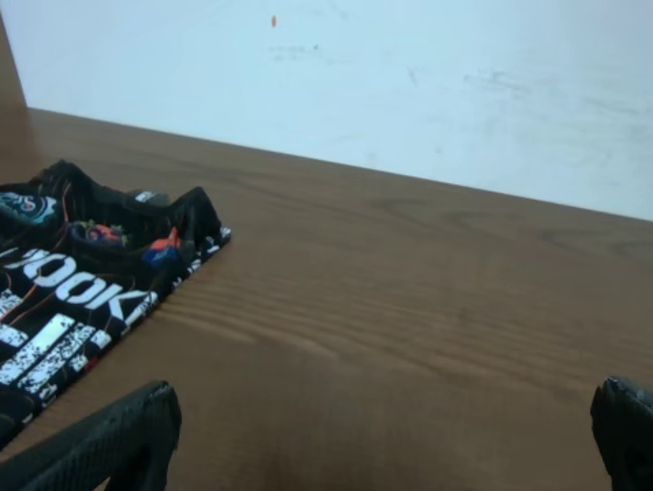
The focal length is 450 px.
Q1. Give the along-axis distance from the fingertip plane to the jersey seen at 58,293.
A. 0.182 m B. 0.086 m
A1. A. 0.182 m

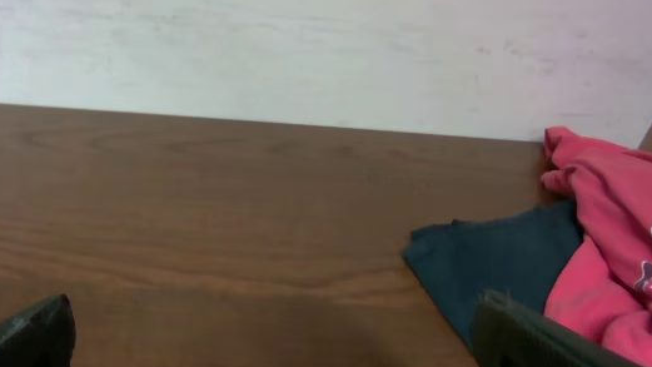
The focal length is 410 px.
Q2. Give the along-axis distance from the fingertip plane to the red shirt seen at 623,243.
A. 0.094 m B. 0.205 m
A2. B. 0.205 m

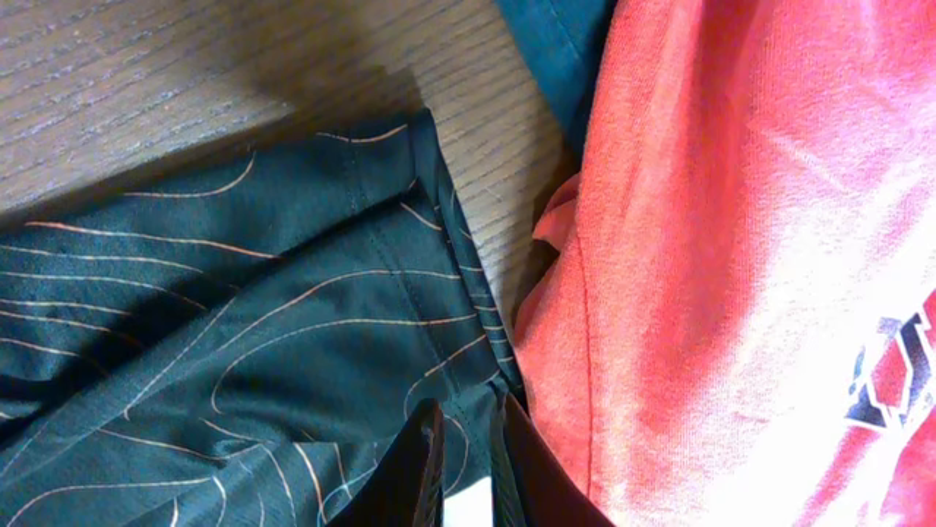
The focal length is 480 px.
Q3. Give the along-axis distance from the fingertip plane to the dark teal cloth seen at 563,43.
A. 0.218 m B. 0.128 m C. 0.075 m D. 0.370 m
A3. C. 0.075 m

